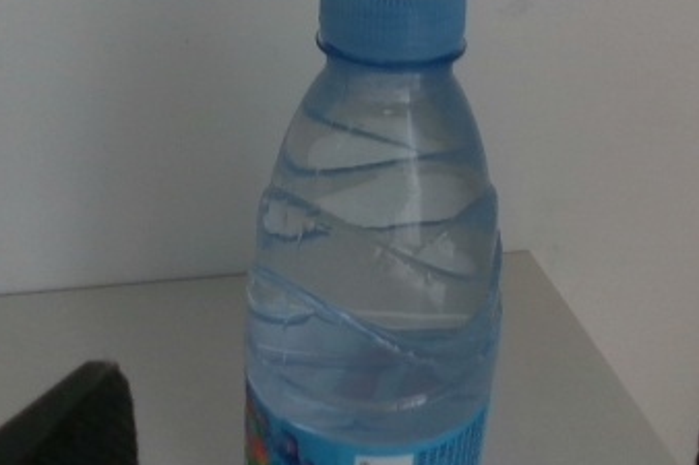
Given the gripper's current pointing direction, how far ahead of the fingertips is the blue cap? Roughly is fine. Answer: ~9 cm
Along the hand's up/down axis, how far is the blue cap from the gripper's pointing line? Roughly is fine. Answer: 4 cm up
